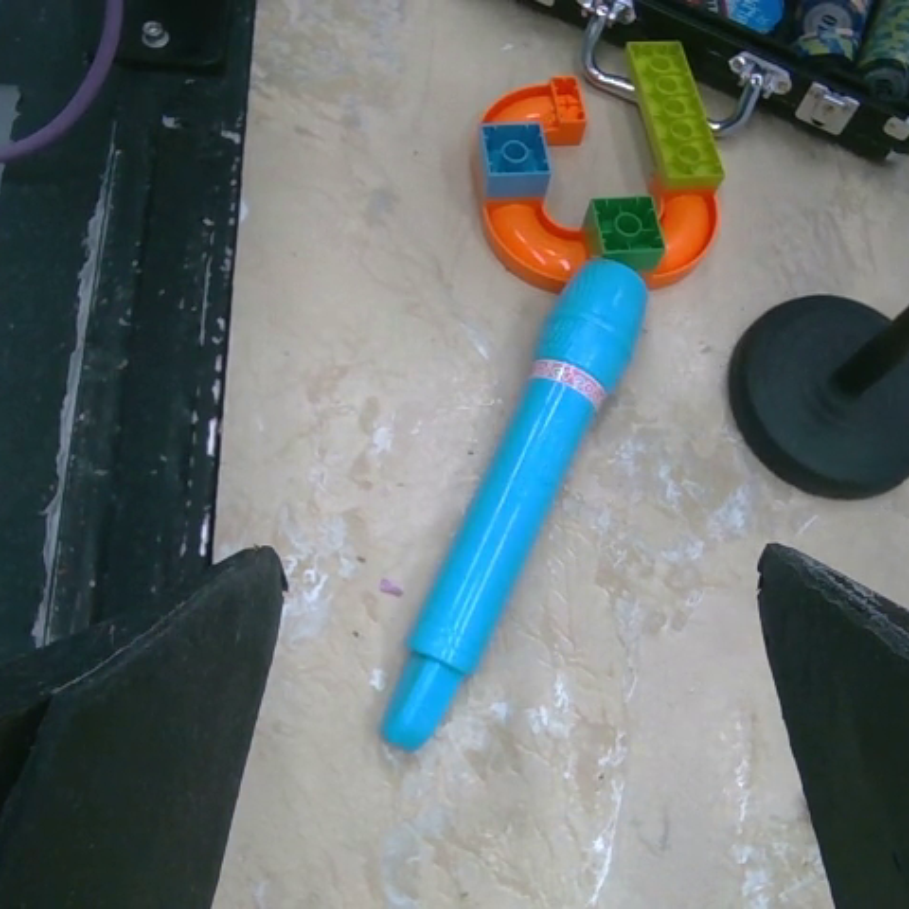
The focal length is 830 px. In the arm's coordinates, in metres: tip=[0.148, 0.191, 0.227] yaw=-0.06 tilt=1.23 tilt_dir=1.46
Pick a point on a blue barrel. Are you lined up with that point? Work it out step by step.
Blue barrel: pixel (595, 320)
Spot straight below the gripper: (448, 735)
Gap right in the picture ≈ 0.057 m
Gap up in the picture ≈ 0.173 m
Picture right, in the arm's axes = (cos(yaw), sin(yaw)) = (cos(-0.06), sin(-0.06)) = (0.998, -0.060)
Picture up, in the arm's axes = (-sin(yaw), cos(yaw)) = (0.060, 0.998)
Move = gap right × picture right + gap up × picture up = 0.057 × (0.998, -0.060) + 0.173 × (0.060, 0.998) = (0.067, 0.169) m
Target = tip + move = (0.148, 0.191) + (0.067, 0.169) = (0.215, 0.360) m
Length of the move = √(0.067² + 0.169²) = 0.182 m
Lined up (within 0.02 m)? 0.182 ≥ 0.02, so no
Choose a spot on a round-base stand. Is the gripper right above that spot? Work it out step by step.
Round-base stand: pixel (841, 444)
Spot straight below the gripper: (448, 735)
Gap right in the picture ≈ 0.184 m
Gap up in the picture ≈ 0.134 m
Picture right, in the arm's axes = (cos(yaw), sin(yaw)) = (cos(-0.06), sin(-0.06)) = (0.998, -0.060)
Picture up, in the arm's axes = (-sin(yaw), cos(yaw)) = (0.060, 0.998)
Move = gap right × picture right + gap up × picture up = 0.184 × (0.998, -0.060) + 0.134 × (0.060, 0.998) = (0.192, 0.123) m
Target = tip + move = (0.148, 0.191) + (0.192, 0.123) = (0.340, 0.314) m
Length of the move = √(0.192² + 0.123²) = 0.228 m
Lined up (within 0.02 m)? 0.228 ≥ 0.02, so no
